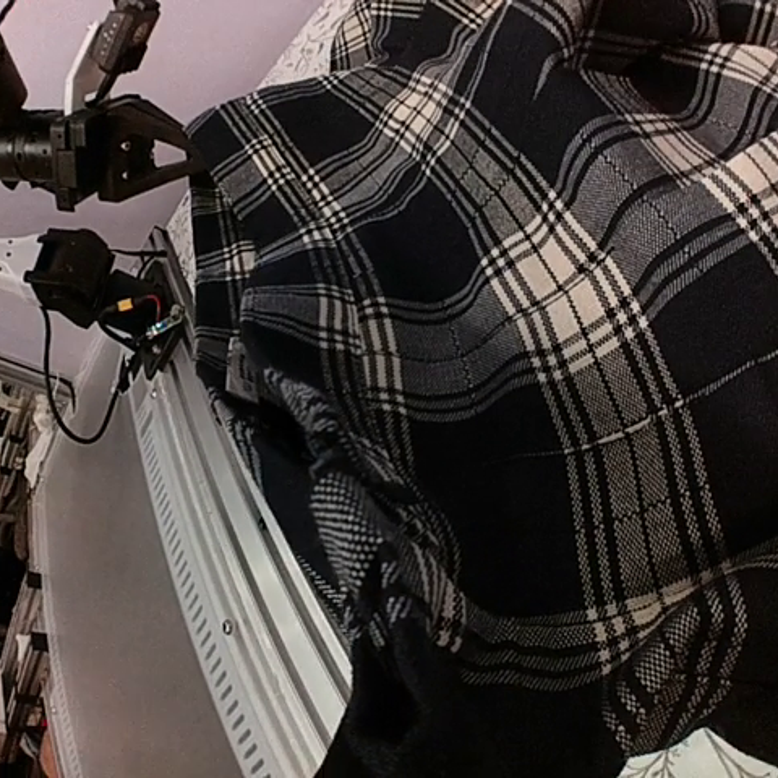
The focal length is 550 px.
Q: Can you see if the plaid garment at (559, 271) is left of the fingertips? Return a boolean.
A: False
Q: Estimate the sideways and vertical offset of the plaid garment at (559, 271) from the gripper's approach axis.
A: Go 2.3 inches to the right and 1.6 inches up.
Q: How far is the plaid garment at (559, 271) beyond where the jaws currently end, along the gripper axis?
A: Something like 5.3 inches.
